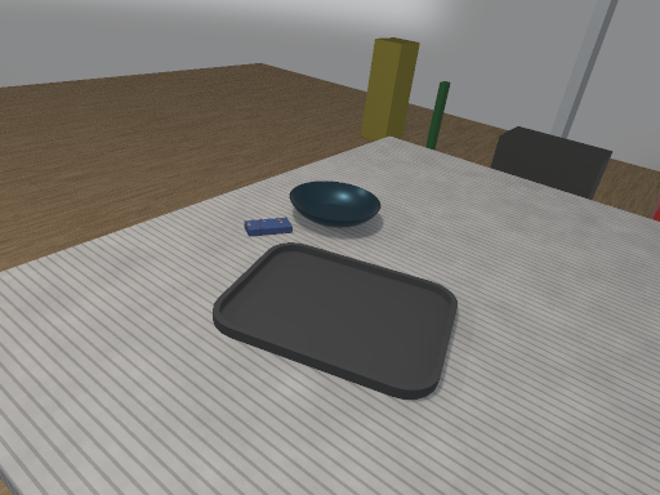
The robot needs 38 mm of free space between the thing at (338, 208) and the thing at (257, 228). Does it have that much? no
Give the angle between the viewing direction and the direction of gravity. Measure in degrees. 60
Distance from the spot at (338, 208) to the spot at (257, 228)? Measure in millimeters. 177
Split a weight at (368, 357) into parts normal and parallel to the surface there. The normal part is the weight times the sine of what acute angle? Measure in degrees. 90
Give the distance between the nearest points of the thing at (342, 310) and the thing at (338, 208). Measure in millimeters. 59
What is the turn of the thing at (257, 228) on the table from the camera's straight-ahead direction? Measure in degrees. 65
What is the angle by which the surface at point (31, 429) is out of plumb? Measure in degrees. 90
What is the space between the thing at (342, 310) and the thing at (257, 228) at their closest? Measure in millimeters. 50
